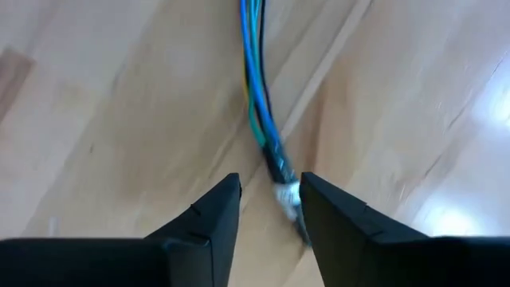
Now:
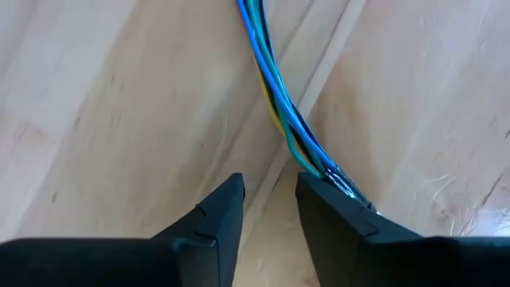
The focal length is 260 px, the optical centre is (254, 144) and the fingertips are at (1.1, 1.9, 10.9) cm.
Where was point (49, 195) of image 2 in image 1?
[87, 148]
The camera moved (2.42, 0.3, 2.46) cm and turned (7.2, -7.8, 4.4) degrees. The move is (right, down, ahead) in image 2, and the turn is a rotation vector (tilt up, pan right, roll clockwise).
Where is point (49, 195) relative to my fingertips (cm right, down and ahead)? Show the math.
Match in image 1: (87, 148)
Lens distortion: small
Corrected for the turn = (87, 148) rotated by (-7.2, 7.8, -4.4) degrees = (134, 190)
Shift in x = 134 - 49 = 85 px
Pixels from centre = 134 - 254 = -120 px
Depth = (focal length * move right - pixels from centre * move ahead) / shift = (260 * 2.42 - (-120) * 2.46) / 85 = (629.2 - (-295.2)) / 85 = 924.4 / 85 = 10.9 cm
Right of the camera = (x - centre x) * depth / focal length = (49 - 254) * 10.9 / 260 = -8.6 cm
Down from the camera = (y - centre y) * depth / focal length = (195 - 144) * 10.9 / 260 = 2.1 cm
From the fingertips = (right, down, depth) - fingertips = (-8.6, 2.1, 10.9) - (1.1, 1.9, 10.9) = (-9.7, 0.2, 0.0) cm
Is that point where the fingertips would close? no
